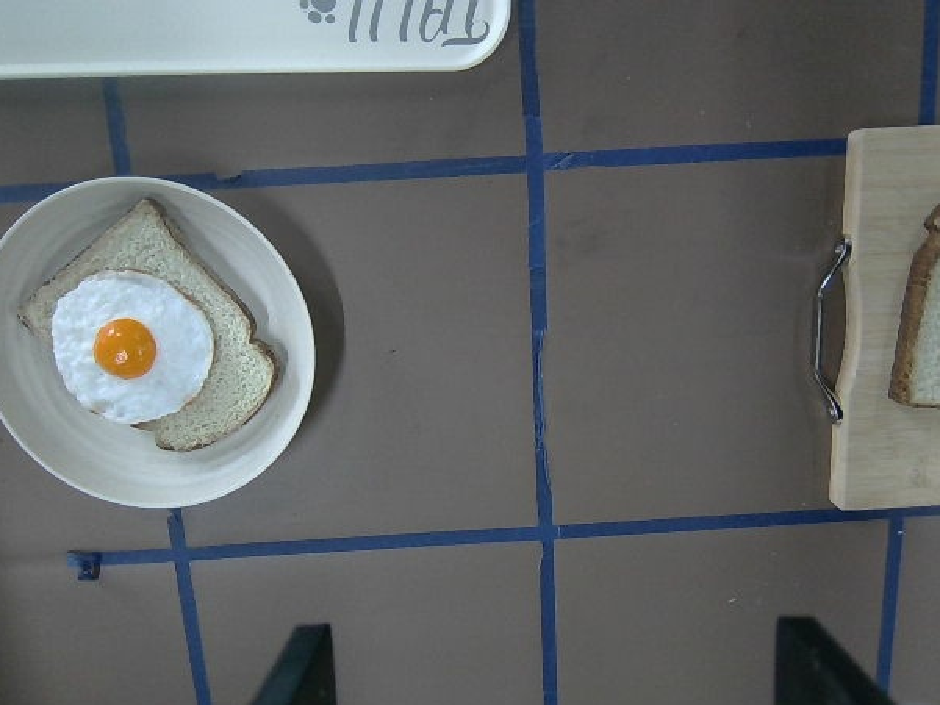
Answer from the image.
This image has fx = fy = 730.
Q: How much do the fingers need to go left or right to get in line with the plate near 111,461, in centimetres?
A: Left 25.3 cm
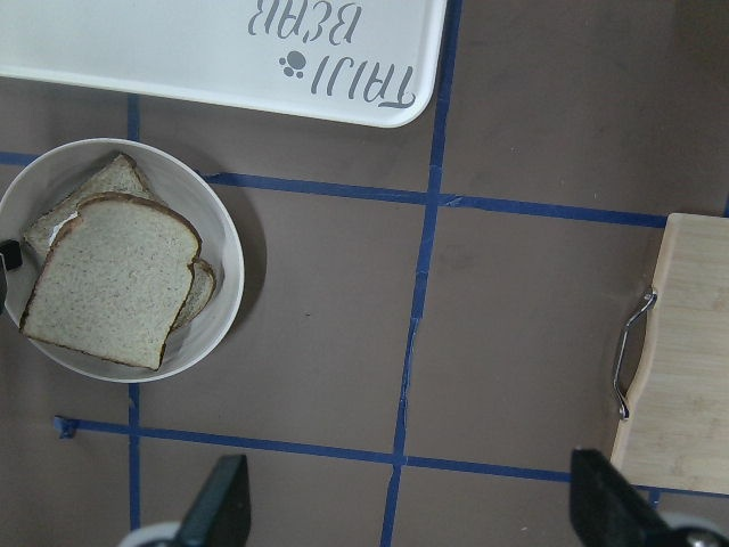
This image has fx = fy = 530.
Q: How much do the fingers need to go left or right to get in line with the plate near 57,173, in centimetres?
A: Left 25.1 cm
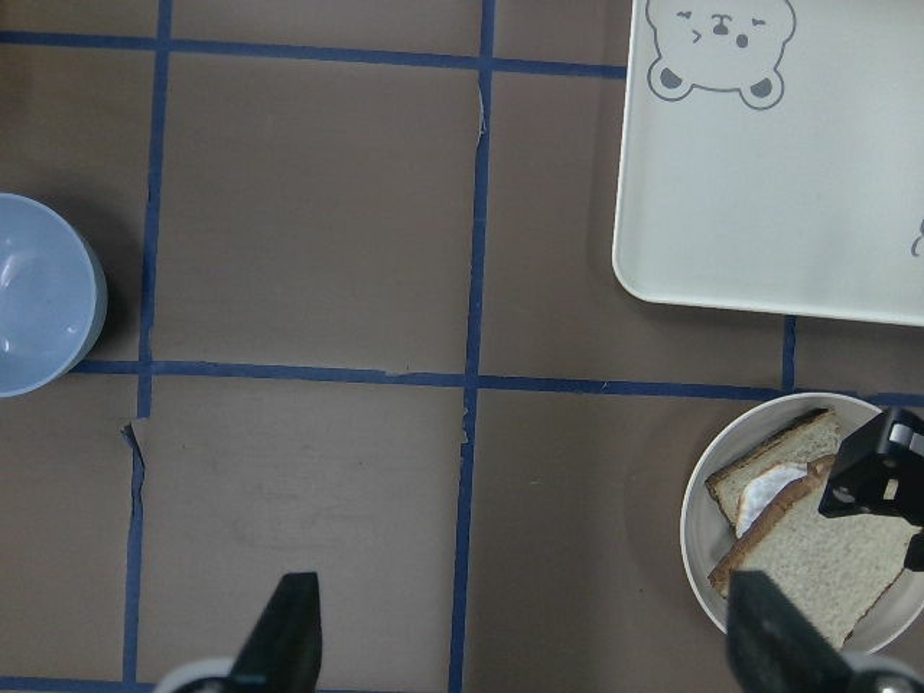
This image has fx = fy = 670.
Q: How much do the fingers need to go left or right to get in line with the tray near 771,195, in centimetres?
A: Right 21.6 cm
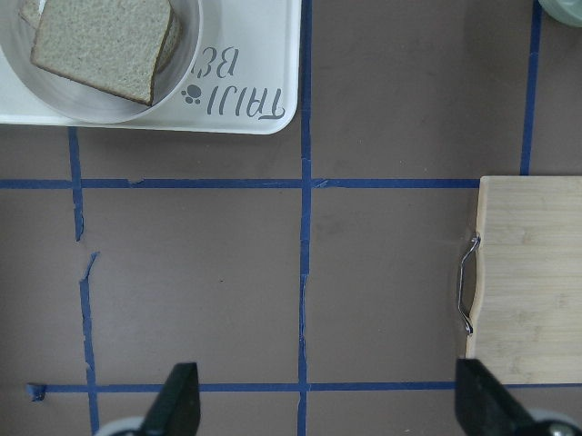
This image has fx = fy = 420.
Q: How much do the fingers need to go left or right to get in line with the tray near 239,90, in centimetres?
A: Left 6.8 cm
